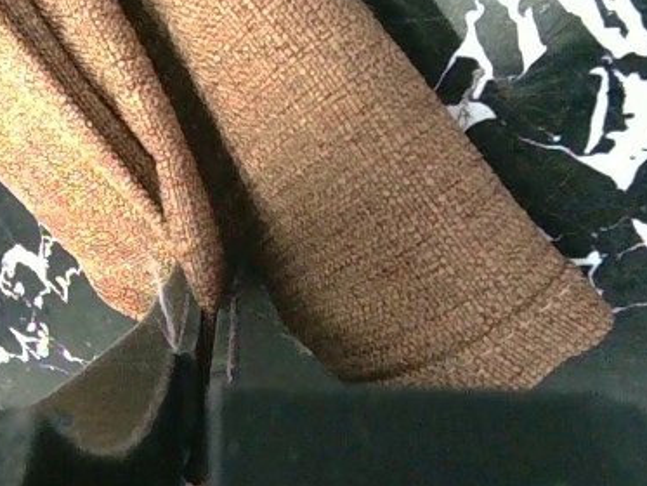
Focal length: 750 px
### Could you estimate how far point 285,181 is from the camera in meters? Tell me briefly.
The camera sees point 285,181 at a depth of 0.125 m.

### What distance is point 540,6 from the camera at in meters? Tell me briefly.
Seen from the camera, point 540,6 lies at a depth of 0.100 m.

### From the camera, how far is point 628,59 in meters? Tell me briefly.
From the viewpoint of this photo, point 628,59 is 0.098 m away.

### Point 347,413 is it farther from camera than point 628,16?
no

### how far away is point 368,330 from the camera in this shot
Give it in meters. Tell me briefly.
The distance from the camera to point 368,330 is 0.128 m.

### Where along the depth axis is point 217,285, counting from the camera in meters? Tell me briefly.
The estimated depth of point 217,285 from the camera is 0.129 m.

